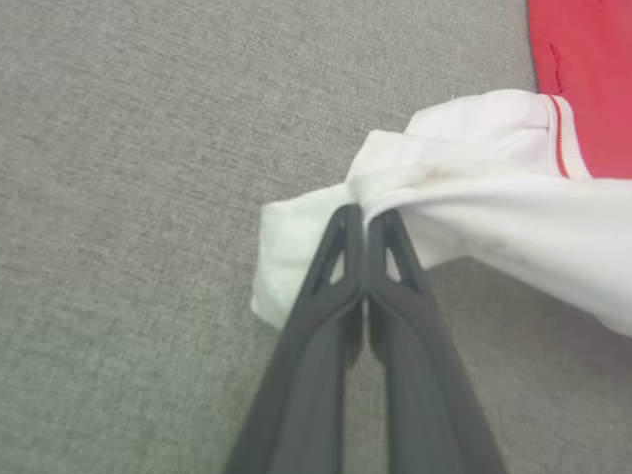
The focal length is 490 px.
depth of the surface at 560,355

About 6.1 inches from the camera.

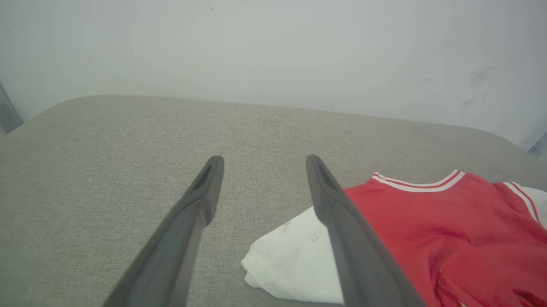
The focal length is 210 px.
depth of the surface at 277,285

About 6.8 inches from the camera.

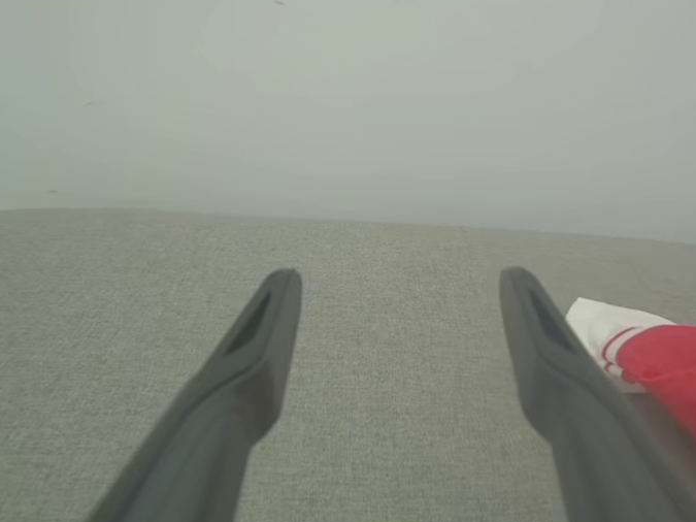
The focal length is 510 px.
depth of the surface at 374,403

About 10.4 inches from the camera.

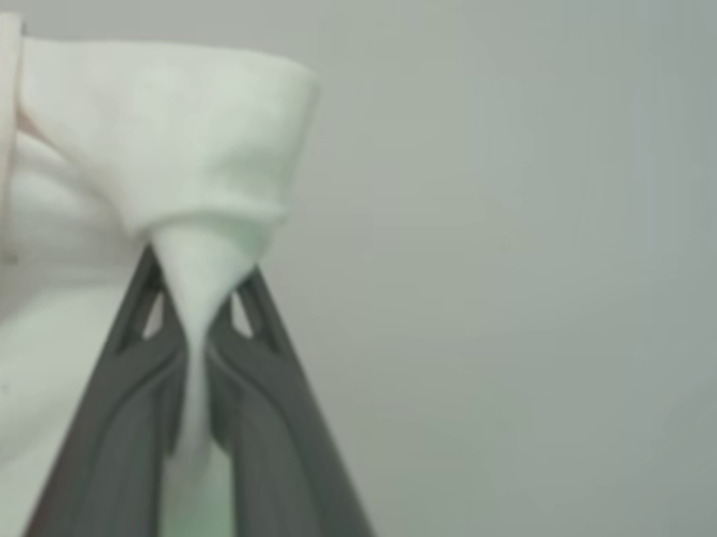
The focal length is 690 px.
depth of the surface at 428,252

About 14.4 inches from the camera.

